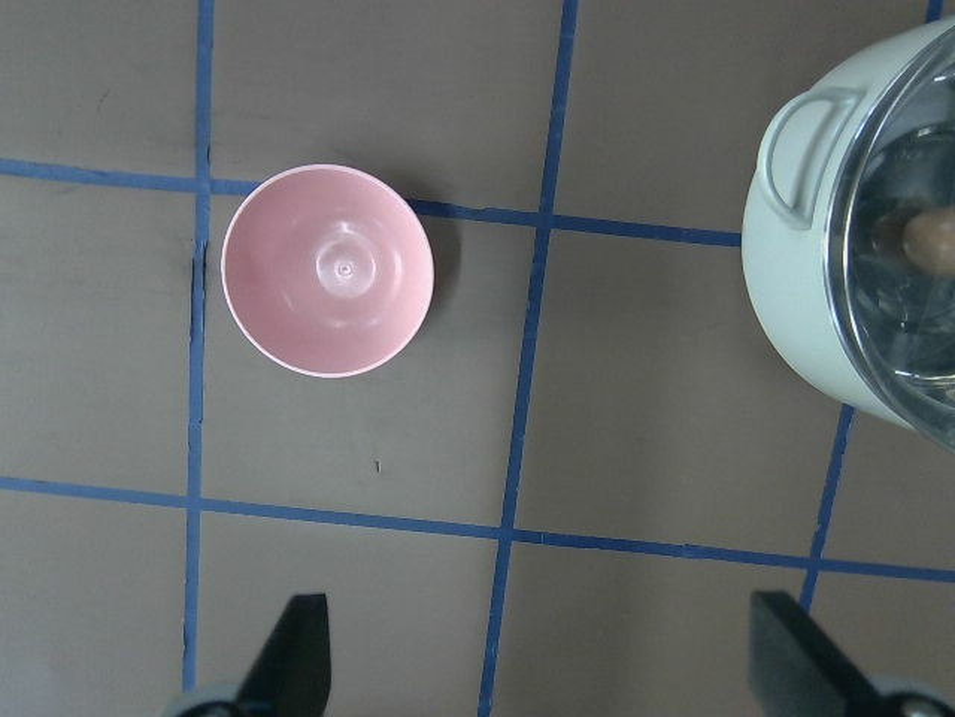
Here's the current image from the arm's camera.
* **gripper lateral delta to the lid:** Right 248 mm.
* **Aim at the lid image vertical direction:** Up.
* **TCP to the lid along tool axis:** 288 mm.
